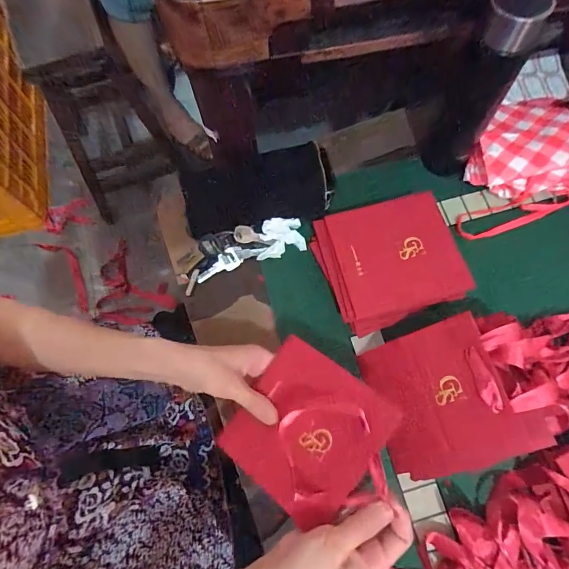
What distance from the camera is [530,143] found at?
488 mm

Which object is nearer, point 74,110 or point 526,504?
point 526,504

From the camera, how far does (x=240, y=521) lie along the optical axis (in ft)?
1.631

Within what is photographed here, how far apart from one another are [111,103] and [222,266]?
2.948 ft

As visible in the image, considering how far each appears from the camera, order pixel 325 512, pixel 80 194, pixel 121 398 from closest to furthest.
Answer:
pixel 325 512 < pixel 121 398 < pixel 80 194

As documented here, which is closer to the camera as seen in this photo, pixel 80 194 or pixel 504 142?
pixel 504 142

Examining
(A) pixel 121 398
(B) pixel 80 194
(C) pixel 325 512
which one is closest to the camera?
(C) pixel 325 512

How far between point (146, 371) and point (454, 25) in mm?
492

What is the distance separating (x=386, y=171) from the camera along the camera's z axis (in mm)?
563

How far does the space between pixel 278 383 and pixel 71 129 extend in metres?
1.141

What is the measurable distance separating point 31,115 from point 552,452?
1.401 m

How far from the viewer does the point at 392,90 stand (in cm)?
49.0

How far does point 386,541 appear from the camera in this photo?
0.297 m

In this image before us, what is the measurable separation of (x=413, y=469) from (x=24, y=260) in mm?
1169

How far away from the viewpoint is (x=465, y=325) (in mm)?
376

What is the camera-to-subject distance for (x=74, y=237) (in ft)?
3.661

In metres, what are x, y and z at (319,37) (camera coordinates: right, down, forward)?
(0.039, -0.258, 0.419)

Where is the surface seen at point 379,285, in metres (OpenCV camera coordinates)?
(0.113, 0.003, 0.434)

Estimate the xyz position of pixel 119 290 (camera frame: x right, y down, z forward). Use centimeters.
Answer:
(-45.1, 2.4, 103.4)

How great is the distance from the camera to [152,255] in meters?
1.036

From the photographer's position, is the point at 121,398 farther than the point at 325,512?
Yes

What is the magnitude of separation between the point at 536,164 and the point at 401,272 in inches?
9.00

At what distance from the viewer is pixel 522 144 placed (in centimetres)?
48.8
